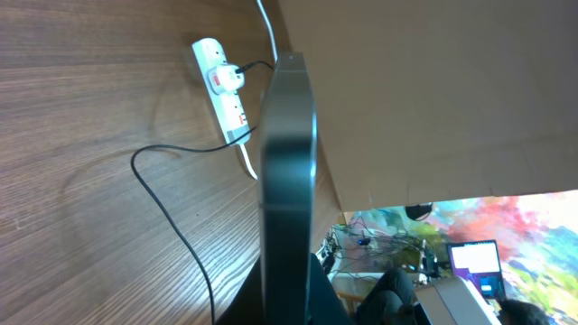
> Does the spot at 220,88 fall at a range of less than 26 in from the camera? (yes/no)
Yes
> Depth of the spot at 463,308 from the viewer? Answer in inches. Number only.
4.8
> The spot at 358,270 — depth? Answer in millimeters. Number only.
2502
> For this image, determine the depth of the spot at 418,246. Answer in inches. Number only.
88.9
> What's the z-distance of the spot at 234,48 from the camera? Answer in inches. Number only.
25.5
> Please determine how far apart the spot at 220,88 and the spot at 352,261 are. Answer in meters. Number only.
2.423
